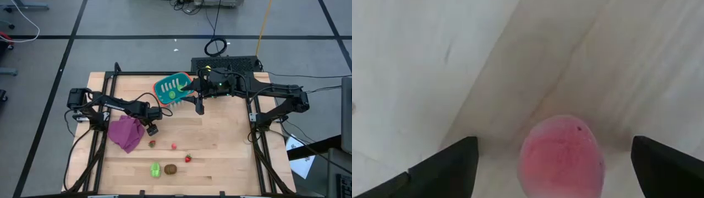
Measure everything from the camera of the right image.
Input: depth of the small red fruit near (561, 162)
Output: That's 8.7 cm.
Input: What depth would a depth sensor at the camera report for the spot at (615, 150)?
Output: 11.1 cm or so.
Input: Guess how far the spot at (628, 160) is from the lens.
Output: It's 11.2 cm away.
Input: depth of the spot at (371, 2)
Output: 9.8 cm from the camera.
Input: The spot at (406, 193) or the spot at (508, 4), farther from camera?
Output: The spot at (508, 4) sits farther back.
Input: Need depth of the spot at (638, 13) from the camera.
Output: The spot at (638, 13) sits about 10.0 cm away.
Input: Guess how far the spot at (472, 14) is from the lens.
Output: Its depth is about 10.0 cm.
